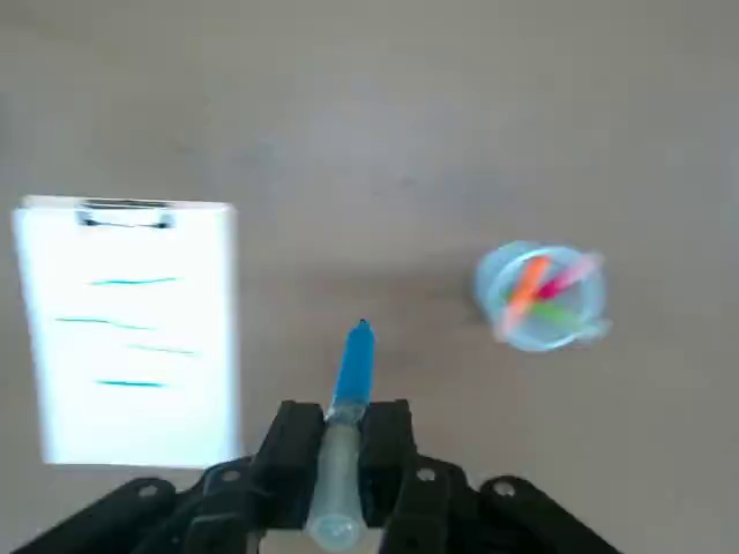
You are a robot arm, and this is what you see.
**Question:** Shifting my gaze from the blue pen located at (335,525) to the orange pen located at (524,294) in this shot, do my eyes move right or left?
**Answer:** right

**Question:** Sweeping your gaze from the left side of the picture, which of the orange pen located at (524,294) or the blue pen located at (335,525) would you notice earlier?
**Answer:** the blue pen

**Question:** Trimming the image from the top edge downward, which of the orange pen located at (524,294) or the blue pen located at (335,525) stays visible longer?
**Answer:** the blue pen

**Question:** Viewed upside down, would the pink pen located at (573,274) look lower in the photo than the blue pen located at (335,525)?
**Answer:** yes

